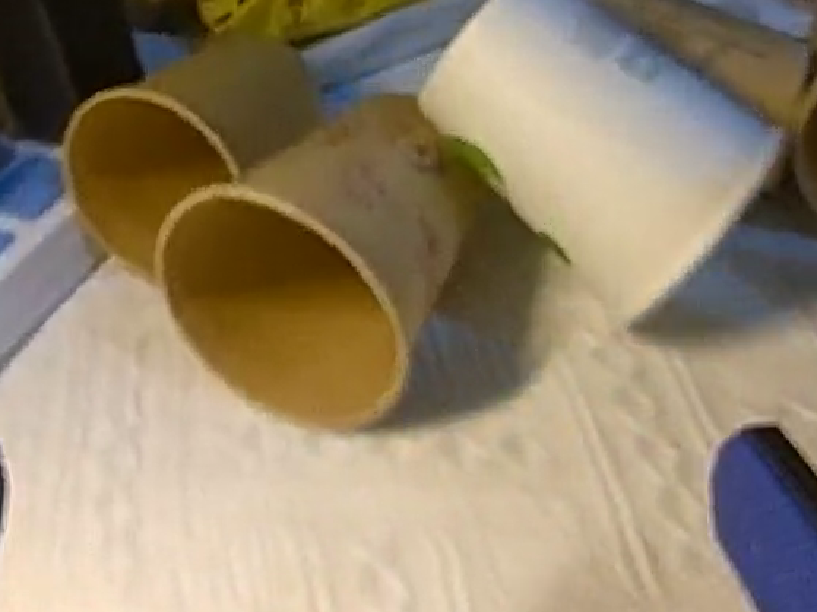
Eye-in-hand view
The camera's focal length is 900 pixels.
in the frame, does the white cup at [604, 143] sit left or right of the tan paper cup at [303, 275]? right
Compared with 1 inch, is the white cup at [604, 143] wider? Yes
which way does the white cup at [604, 143] move in the image to get to the tan paper cup at [303, 275], up or down? down
